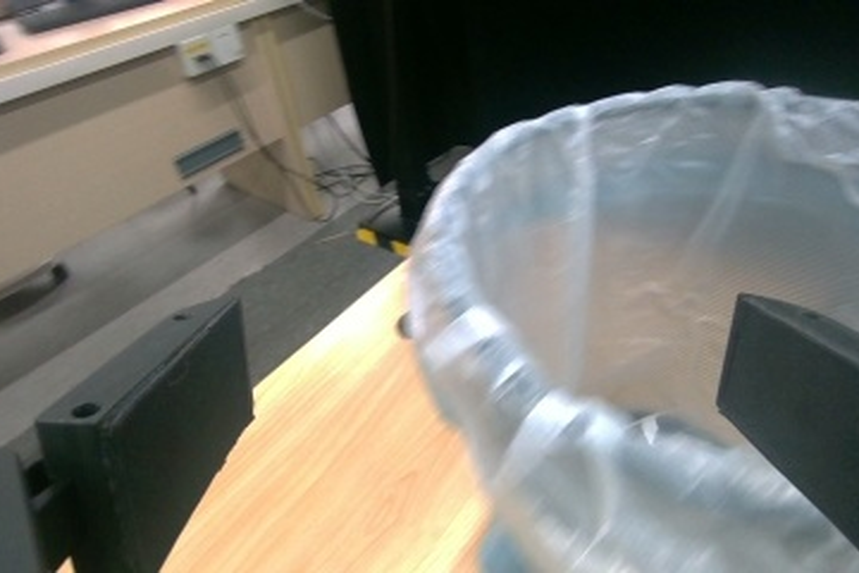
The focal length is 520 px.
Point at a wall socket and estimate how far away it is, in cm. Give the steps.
Location: (208, 51)
Endpoints: (182, 61), (239, 40)
Span in the image = sqrt((239 - 182)^2 + (61 - 40)^2) = 61 px
Real span: about 15.8 cm
Depth = focal length * real span / span in the image = 520 * 15.8 / 61 = 134.7 cm
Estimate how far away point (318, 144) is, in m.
2.01
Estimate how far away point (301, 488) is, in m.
0.42
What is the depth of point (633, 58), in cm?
118.0
